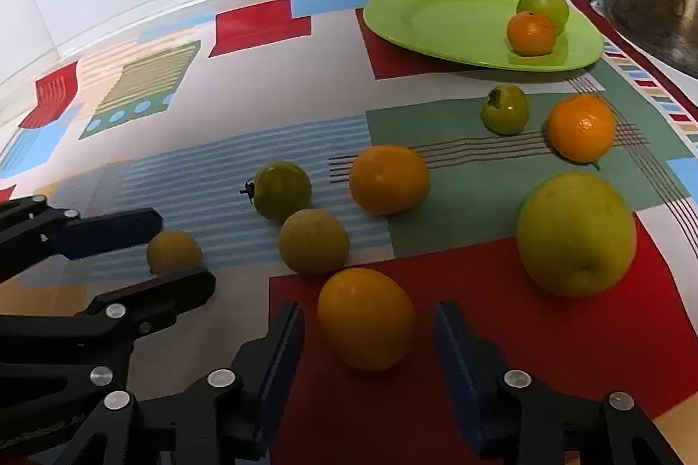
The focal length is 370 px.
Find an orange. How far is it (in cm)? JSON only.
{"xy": [387, 175], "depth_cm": 15.7}
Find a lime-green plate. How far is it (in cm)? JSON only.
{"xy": [457, 19], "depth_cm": 30.8}
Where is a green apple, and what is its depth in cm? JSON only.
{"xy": [575, 223], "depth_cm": 11.1}
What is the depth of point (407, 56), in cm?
27.3
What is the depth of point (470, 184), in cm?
18.1
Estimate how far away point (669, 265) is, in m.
0.137
